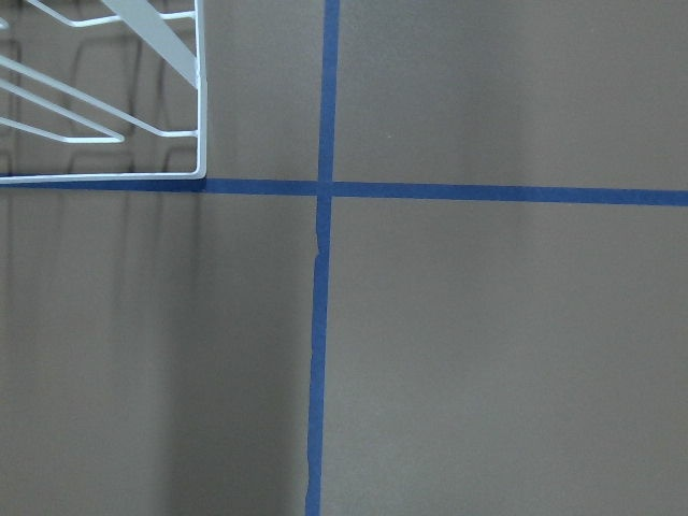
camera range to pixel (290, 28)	33.0 cm
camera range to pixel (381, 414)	32.7 cm
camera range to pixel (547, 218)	32.3 cm
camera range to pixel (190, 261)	33.4 cm
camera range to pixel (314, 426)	32.9 cm
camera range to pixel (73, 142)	33.6 cm
